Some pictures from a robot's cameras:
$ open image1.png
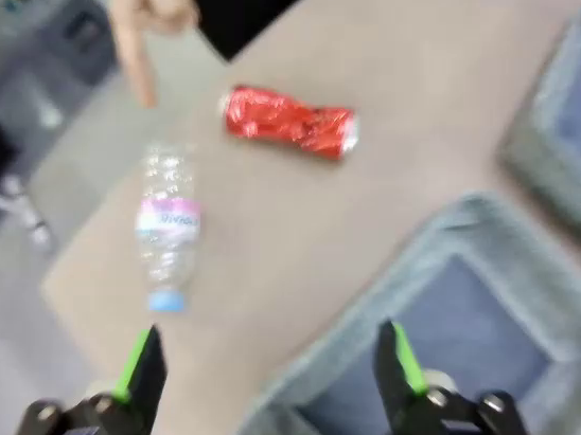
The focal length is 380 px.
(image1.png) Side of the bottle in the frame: left.
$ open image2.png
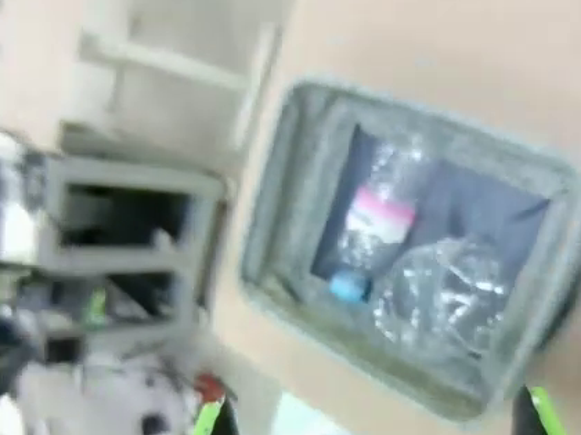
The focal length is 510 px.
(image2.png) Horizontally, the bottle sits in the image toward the right.
